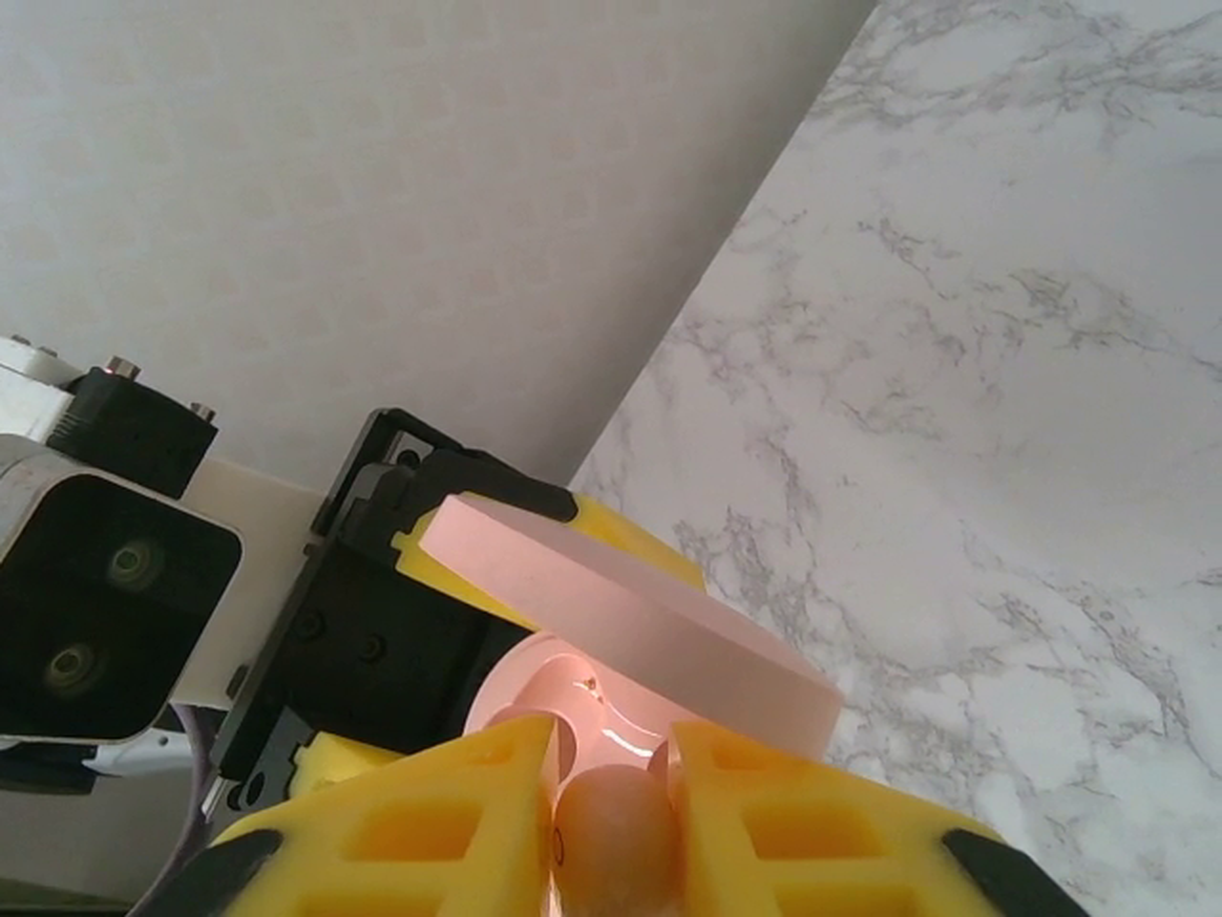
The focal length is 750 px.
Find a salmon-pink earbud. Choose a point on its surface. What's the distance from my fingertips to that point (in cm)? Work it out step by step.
Where the fingertips would meet: pixel (622, 742), depth ≈ 9.4 cm
Salmon-pink earbud: pixel (617, 854), depth ≈ 6.9 cm
Forward = object depth - fingertip depth = 6.9 - 9.4 = -2.5 cm
Right of the fingertips ≈ -0.1 cm
Down from the fingertips ≈ 0.1 cm
Straight-line distance = √(forward² + right² + down²) = √((-2.5)² + (-0.1)² + 0.1²) = 2.5 cm
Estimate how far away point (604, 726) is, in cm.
11.0
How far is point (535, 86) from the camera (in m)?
0.610
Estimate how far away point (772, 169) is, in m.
0.657
